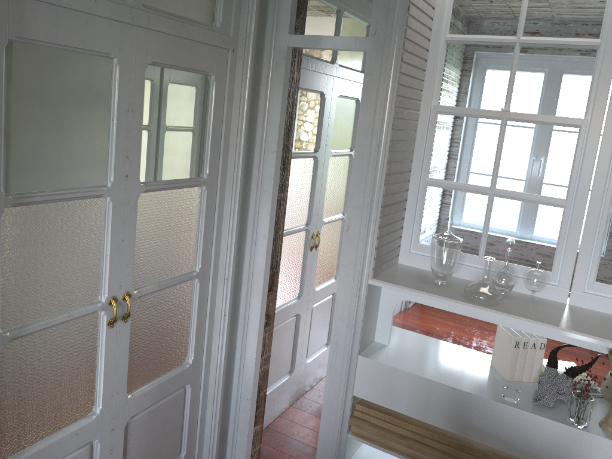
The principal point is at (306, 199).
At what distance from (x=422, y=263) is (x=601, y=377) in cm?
288

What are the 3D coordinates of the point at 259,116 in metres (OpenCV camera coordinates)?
(-0.21, -0.38, 2.39)

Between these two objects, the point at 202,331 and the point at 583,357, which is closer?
the point at 202,331

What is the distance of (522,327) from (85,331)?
1.66m

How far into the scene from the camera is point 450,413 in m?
2.12

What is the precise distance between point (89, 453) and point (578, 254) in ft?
6.68

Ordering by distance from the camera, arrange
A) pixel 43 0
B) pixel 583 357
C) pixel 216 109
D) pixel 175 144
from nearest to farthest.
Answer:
1. pixel 43 0
2. pixel 175 144
3. pixel 216 109
4. pixel 583 357

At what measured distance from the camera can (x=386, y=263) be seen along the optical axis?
2.35 m

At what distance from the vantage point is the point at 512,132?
2.24 meters

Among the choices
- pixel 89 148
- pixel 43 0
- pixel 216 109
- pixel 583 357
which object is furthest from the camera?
pixel 583 357

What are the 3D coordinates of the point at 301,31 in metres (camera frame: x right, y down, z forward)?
(-0.02, -0.74, 2.32)

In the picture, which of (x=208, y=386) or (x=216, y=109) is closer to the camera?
(x=216, y=109)

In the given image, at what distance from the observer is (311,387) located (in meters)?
3.64

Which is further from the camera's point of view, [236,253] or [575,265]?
[236,253]

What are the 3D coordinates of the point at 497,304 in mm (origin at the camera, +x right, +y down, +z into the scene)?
(744, 406, 2055)

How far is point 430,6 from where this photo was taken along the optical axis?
89.9 inches

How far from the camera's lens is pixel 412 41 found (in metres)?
2.16

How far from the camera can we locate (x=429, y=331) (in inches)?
192

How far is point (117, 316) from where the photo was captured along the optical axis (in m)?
1.93

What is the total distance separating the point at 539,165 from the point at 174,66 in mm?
1520

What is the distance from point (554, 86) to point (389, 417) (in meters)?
1.54

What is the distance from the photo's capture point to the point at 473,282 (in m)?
2.12

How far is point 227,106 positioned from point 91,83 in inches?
26.7
